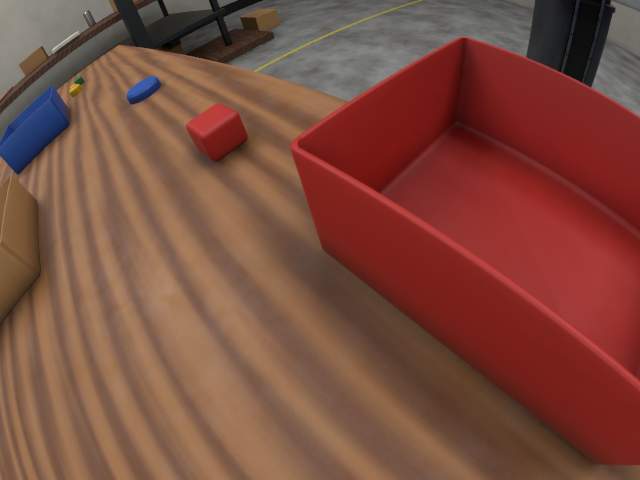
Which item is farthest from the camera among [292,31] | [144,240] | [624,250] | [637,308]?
[292,31]

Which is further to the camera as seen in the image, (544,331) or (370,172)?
(370,172)

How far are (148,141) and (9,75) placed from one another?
4.636 m

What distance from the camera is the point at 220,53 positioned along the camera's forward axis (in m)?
2.597

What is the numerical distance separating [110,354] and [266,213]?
0.224 meters

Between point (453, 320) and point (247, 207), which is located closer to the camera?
point (453, 320)

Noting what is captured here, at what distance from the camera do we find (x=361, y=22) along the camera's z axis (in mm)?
2699

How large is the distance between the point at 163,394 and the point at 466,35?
10.644ft

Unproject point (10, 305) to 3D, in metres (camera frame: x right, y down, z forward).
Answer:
(-0.484, 0.102, 0.311)

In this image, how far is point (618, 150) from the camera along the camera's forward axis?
0.192 m

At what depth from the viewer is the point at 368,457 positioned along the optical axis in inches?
7.08

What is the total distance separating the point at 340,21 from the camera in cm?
280.4

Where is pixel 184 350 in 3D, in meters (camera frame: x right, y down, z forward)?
(-0.120, 0.098, 0.248)

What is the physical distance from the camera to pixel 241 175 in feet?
1.181

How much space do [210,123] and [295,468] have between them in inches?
14.60

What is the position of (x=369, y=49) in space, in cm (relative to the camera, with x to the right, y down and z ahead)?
(40.9, -157.6, 224.0)

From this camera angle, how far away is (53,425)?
0.213 m

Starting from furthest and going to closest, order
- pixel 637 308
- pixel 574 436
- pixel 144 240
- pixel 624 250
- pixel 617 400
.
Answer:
pixel 144 240, pixel 624 250, pixel 637 308, pixel 574 436, pixel 617 400

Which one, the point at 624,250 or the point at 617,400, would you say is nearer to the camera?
the point at 617,400

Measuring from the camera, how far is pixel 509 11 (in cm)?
271.1

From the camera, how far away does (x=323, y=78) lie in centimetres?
203.9

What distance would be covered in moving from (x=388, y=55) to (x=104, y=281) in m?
2.487

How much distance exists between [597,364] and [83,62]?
5142 millimetres
